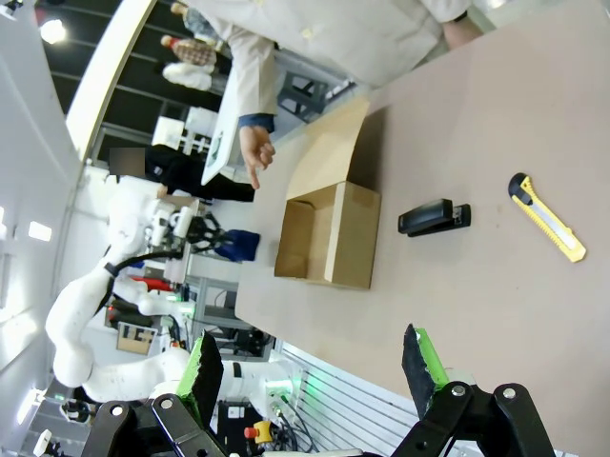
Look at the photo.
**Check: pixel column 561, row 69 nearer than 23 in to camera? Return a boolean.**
True

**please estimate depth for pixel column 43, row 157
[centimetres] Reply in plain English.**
The distance between the lens and pixel column 43, row 157 is 311.5 cm.

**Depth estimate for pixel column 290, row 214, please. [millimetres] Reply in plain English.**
The camera is separated from pixel column 290, row 214 by 811 mm.

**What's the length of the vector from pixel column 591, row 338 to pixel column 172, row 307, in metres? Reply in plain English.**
The segment joining pixel column 591, row 338 and pixel column 172, row 307 has a length of 2.535 m.

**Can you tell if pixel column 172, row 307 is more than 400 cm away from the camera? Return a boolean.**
False

